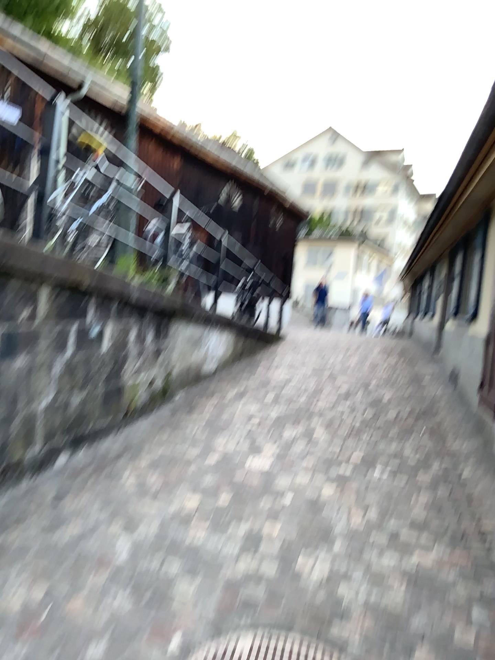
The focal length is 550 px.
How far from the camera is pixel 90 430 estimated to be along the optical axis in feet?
12.9

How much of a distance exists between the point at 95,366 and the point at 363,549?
218cm

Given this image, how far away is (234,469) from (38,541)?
1405 mm

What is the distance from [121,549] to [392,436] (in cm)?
277

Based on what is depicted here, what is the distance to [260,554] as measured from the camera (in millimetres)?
2615

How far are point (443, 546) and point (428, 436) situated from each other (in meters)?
1.94

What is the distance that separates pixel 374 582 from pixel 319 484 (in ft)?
3.47

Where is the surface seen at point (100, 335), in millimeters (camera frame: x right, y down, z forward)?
(-1046, 89, 3938)

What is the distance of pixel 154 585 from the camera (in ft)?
7.56

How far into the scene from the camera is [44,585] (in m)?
2.24

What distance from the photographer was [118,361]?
4.26m

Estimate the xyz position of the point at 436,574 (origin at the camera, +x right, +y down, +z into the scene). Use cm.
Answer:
(90, 120, 261)

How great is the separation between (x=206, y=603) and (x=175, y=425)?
2266mm

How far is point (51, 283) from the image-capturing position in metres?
3.29

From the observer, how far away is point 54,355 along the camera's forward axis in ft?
11.1

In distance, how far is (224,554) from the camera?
8.48 ft

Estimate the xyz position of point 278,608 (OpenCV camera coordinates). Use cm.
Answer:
(13, 116, 222)

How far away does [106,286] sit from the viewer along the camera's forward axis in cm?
390
